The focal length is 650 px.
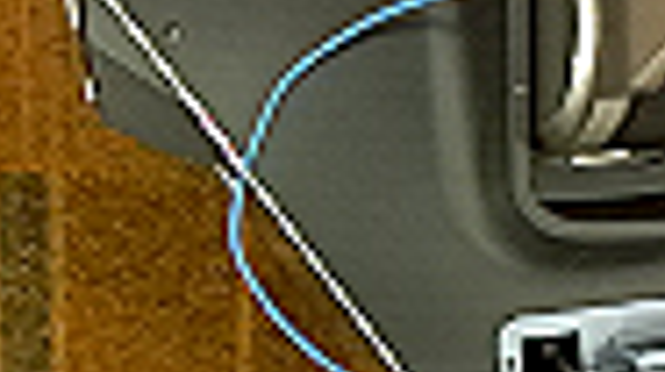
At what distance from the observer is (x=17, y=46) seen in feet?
2.110

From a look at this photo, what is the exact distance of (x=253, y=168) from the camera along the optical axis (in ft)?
1.190

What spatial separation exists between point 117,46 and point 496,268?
0.243 meters

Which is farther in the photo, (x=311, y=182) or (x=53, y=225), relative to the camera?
(x=53, y=225)

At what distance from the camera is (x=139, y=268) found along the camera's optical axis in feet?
2.202

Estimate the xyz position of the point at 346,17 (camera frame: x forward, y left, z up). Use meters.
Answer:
(0.375, -0.009, 0.094)

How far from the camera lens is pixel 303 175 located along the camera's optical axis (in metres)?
0.369

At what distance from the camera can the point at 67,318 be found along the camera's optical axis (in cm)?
67.0

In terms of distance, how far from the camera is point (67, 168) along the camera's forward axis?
657 mm

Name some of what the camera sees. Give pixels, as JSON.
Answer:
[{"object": "loose blue cable", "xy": [239, 232]}]

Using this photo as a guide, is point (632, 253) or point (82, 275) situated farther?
point (82, 275)

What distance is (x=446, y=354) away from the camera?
36.9cm

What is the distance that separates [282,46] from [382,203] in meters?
0.103

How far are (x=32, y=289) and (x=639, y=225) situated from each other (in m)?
0.563

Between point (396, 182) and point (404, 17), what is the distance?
3.61 inches

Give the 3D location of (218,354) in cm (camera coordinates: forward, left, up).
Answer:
(68.8, 11.8, -17.7)

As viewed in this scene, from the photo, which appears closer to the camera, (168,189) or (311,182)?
(311,182)

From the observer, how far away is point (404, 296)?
368 millimetres
